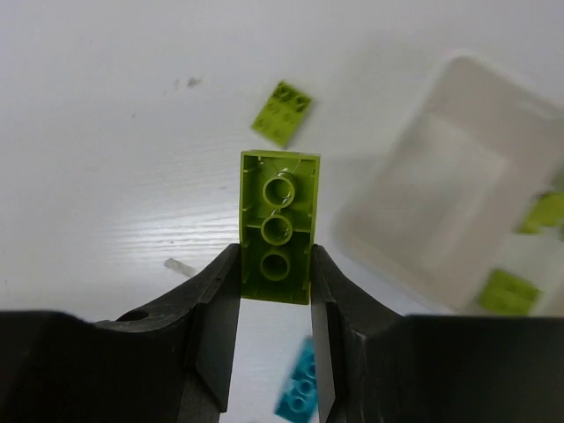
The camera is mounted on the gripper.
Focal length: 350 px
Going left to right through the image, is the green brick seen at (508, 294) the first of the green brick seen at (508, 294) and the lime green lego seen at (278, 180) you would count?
no

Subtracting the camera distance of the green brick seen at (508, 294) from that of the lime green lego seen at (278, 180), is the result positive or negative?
negative

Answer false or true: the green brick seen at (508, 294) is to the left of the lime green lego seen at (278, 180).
false

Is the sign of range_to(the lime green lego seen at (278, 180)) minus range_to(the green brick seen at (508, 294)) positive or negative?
negative

